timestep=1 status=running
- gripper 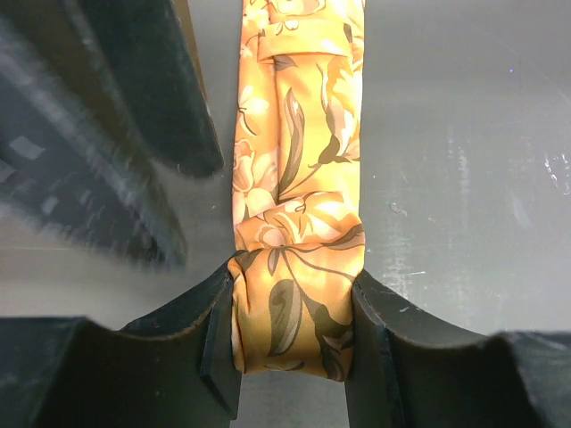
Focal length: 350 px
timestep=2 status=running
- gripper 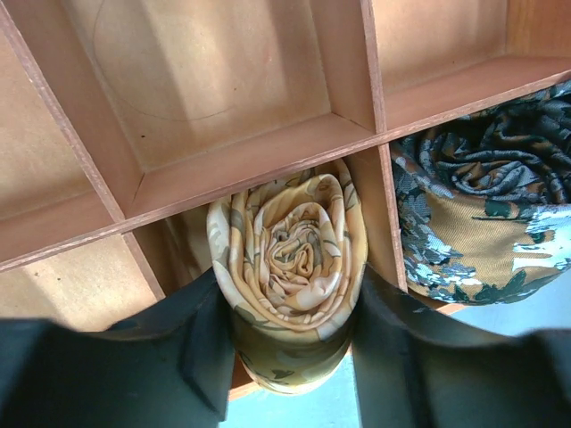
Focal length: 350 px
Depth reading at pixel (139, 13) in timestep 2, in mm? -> roughly 116mm
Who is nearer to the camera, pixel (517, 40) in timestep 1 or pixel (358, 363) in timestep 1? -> pixel (358, 363) in timestep 1
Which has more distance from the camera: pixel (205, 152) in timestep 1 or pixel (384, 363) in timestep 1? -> pixel (205, 152) in timestep 1
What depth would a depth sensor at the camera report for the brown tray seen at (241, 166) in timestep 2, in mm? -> roughly 118mm
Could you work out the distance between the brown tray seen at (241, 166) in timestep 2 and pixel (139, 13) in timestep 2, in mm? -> roughly 62mm
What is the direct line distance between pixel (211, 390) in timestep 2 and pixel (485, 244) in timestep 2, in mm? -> roughly 94mm
